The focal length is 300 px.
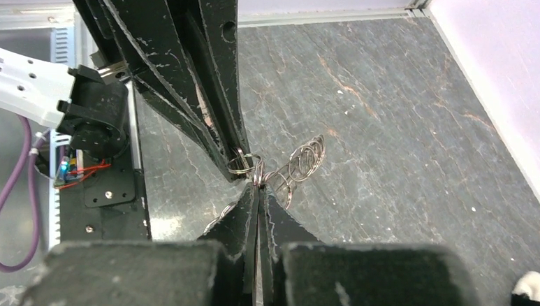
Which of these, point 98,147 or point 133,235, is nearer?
point 98,147

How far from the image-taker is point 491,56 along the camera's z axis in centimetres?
65.7

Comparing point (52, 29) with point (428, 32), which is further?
point (428, 32)

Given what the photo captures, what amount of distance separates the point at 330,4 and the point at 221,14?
69.1 centimetres

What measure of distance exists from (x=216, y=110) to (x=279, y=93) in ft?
1.419

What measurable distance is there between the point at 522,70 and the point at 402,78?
0.223 metres

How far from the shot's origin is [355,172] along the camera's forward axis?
1.755ft

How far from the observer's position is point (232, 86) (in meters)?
0.149

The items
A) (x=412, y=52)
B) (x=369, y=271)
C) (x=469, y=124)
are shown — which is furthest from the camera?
(x=412, y=52)

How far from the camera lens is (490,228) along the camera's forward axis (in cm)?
54.2

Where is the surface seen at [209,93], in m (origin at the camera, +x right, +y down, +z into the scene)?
(-0.029, -0.029, 0.147)

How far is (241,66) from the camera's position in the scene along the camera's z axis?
581 mm

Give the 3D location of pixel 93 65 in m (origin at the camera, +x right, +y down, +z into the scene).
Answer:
(-0.309, -0.154, 0.518)

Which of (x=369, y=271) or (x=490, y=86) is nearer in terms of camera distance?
(x=369, y=271)

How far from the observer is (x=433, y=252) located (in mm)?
34

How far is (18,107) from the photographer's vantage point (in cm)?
31.2

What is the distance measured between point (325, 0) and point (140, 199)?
60.3cm

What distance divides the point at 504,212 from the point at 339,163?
32.2cm

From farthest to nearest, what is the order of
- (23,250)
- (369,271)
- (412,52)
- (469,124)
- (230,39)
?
(412,52), (469,124), (23,250), (230,39), (369,271)

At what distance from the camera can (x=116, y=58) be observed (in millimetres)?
169

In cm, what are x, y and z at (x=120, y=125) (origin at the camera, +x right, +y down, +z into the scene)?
(-18.5, -3.4, 36.7)

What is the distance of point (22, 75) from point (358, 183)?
48.6 cm

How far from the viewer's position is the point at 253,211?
10.5 centimetres
